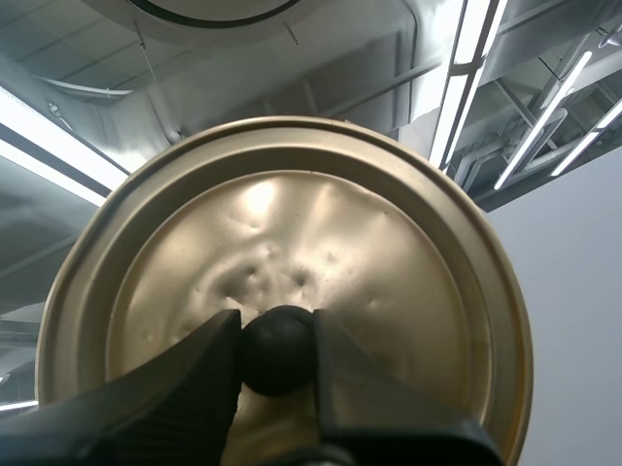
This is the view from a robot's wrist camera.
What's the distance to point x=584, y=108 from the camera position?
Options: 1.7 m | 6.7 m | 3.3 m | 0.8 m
3.3 m
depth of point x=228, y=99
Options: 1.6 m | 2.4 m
1.6 m
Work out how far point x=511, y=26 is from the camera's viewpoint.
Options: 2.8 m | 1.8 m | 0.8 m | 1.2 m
1.8 m
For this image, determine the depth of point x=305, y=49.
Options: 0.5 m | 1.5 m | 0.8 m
1.5 m
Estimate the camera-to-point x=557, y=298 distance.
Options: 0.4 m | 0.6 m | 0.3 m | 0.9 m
0.6 m
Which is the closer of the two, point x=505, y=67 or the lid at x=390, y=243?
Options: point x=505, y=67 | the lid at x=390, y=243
the lid at x=390, y=243
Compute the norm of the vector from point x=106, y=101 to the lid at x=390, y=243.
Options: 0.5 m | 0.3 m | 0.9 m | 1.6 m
1.6 m
